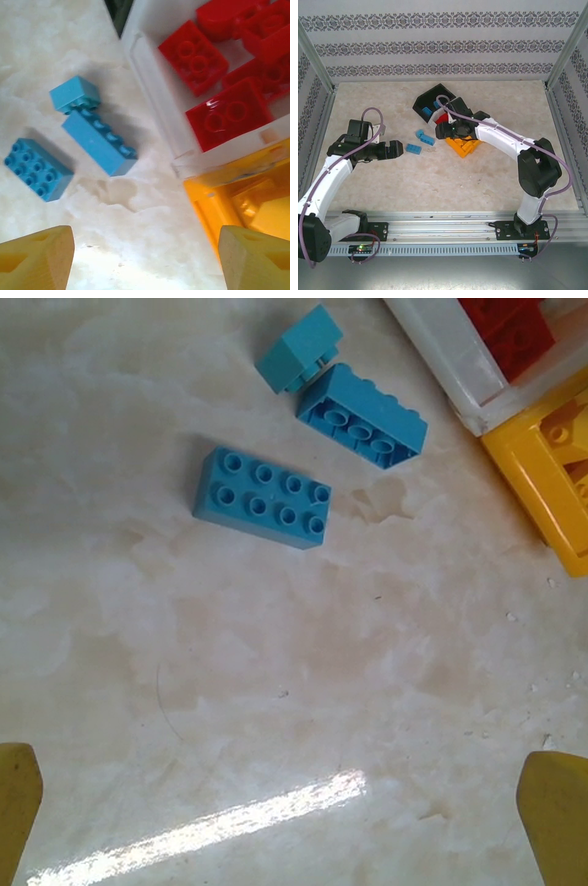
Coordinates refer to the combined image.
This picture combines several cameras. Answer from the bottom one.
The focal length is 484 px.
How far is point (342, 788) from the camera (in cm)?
26.6
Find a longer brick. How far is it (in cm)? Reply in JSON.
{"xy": [362, 414], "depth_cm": 24.4}
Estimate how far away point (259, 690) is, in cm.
24.7
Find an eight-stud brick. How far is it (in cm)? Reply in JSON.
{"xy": [262, 498], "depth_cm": 22.7}
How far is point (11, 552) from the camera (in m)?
0.201
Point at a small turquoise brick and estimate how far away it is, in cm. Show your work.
Position in the image: (300, 348)
Endpoints: (283, 332), (319, 369)
Span in pixels = √((319 - 283)² + (369 - 332)²) = 52 px
Real span ≈ 2.5 cm
Depth = focal length · real span / span in pixels = 484 · 2.5 / 52 = 23.3 cm
